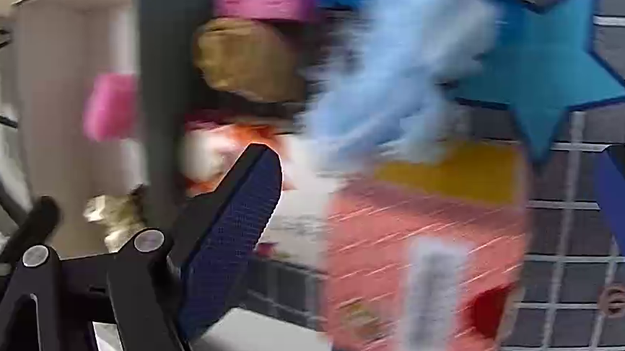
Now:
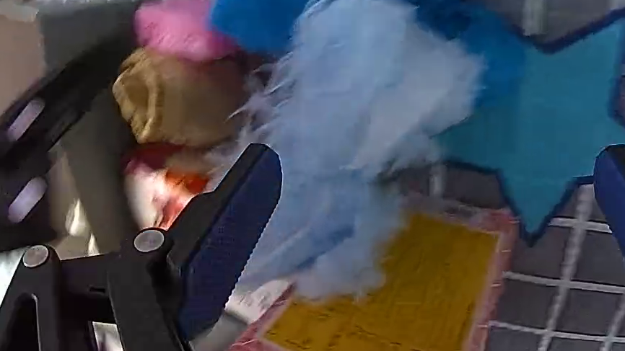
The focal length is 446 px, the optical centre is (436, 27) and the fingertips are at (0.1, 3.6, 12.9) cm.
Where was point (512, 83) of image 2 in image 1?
[515, 37]
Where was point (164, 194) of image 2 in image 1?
[227, 145]
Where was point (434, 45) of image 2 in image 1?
[471, 2]
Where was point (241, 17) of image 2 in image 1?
out of view
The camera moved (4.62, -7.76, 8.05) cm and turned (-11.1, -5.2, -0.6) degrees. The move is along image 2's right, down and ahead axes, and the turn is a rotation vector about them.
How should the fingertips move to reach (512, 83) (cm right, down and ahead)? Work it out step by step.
In image 1: (515, 37)
Lens distortion: small
With the camera's turn undone = (515, 37) rotated by (11.1, 5.2, 0.6) degrees = (560, -50)
Shift in y = -50 − 83 = -133 px
Pixels from centre = -50 − 27 = -77 px
Depth = (focal length × move down − pixels from centre × move ahead) / shift = (446 × (-7.76) − (-77) × 8.05) / (-133) = (-3460.96 − (-619.85)) / (-133) = -2841.11 / (-133) = 21.4 cm
Right of the camera = (x − centre x) × depth / focal length = (512 − 436) × 21.4 / 446 = 3.6 cm
Down from the camera = (y − centre y) × depth / focal length = (83 − 27) × 21.4 / 446 = 2.7 cm
From the fingertips = (right, down, depth) − fingertips = (3.6, 2.7, 21.4) − (0.1, 3.6, 12.9) = (3.5, -0.9, 8.5) cm
Between the fingers? no
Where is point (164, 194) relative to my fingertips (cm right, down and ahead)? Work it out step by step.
In image 1: (227, 145)
Lens distortion: too large to triangulate
Depth by eye ≈ 21.5 cm
Right of the camera ≈ -16.2 cm
Down from the camera ≈ 10.0 cm
From the fingertips = (right, down, depth) − fingertips = (-16.2, 10.0, 21.5) − (0.1, 3.6, 12.9) = (-16.3, 6.4, 8.6) cm
Between the fingers? no
